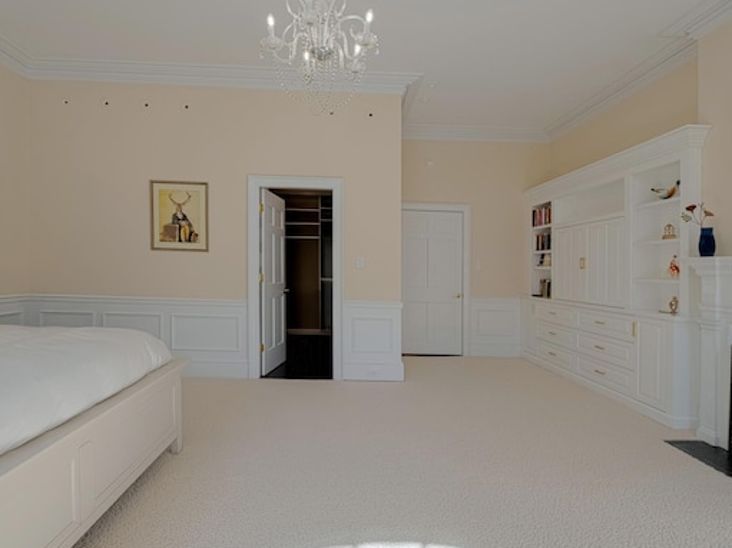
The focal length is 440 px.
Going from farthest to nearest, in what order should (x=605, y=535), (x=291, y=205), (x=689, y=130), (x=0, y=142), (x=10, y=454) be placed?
1. (x=291, y=205)
2. (x=0, y=142)
3. (x=689, y=130)
4. (x=605, y=535)
5. (x=10, y=454)

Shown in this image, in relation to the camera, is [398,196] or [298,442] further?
[398,196]

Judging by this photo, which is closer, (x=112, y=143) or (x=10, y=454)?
(x=10, y=454)

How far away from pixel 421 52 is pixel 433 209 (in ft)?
7.95

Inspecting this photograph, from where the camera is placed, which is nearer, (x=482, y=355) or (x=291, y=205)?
(x=482, y=355)

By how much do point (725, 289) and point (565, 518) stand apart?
212 centimetres

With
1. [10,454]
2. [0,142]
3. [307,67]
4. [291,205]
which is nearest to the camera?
[10,454]

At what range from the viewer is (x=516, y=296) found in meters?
6.15

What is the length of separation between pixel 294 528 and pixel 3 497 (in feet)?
3.82

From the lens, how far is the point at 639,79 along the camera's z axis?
14.7ft

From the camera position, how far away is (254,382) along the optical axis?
4499 millimetres

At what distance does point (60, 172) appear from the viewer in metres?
4.44

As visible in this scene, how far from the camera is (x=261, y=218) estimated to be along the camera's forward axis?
4.69m

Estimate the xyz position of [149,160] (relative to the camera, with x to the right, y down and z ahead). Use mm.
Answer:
(-2273, -1186, 4507)

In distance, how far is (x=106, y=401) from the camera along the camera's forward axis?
196 cm

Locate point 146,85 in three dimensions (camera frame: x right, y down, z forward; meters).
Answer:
(-2.29, -1.97, 4.47)

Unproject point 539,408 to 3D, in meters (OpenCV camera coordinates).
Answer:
(1.50, 1.17, 3.87)

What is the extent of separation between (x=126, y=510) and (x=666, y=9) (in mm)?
4826

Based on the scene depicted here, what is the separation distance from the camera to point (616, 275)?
14.0 ft

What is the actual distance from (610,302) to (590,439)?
165cm

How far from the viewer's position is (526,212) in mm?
6149

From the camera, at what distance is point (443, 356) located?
237 inches

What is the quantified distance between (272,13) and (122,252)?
2.80 metres
